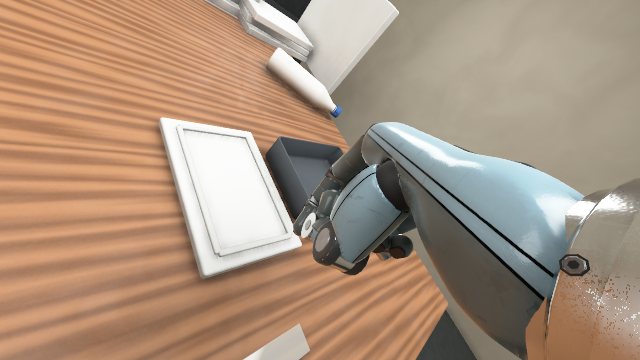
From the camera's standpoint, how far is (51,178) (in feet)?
0.708

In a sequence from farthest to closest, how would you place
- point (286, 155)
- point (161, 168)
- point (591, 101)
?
point (591, 101) > point (286, 155) > point (161, 168)

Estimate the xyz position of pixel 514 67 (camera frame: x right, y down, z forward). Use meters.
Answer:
(1.355, -0.784, 1.669)

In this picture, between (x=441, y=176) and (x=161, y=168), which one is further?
(x=161, y=168)

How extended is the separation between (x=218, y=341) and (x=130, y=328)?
0.072m

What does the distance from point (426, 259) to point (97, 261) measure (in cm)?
223.3

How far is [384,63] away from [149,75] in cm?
232.5

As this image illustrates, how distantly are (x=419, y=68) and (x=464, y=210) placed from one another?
239.4cm

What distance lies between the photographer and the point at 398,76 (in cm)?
220.6

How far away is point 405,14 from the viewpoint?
85.18 inches

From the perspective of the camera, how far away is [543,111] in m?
1.574

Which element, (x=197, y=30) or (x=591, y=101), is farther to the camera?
(x=591, y=101)

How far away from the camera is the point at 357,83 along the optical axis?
8.165 feet

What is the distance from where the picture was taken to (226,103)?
0.449 meters

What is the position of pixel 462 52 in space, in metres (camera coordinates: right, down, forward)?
(1.114, -0.997, 1.873)

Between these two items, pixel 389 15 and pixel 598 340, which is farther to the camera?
pixel 389 15

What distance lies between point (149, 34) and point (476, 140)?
6.678ft

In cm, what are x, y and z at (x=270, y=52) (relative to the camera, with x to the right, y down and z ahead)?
(-15.5, -40.0, 75.2)

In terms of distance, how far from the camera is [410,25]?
213.5cm

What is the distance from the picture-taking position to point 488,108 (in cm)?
176.6

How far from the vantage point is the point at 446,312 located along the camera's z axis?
76.05 inches

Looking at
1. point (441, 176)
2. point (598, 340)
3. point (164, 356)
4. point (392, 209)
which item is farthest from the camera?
point (164, 356)

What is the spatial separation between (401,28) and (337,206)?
2602mm
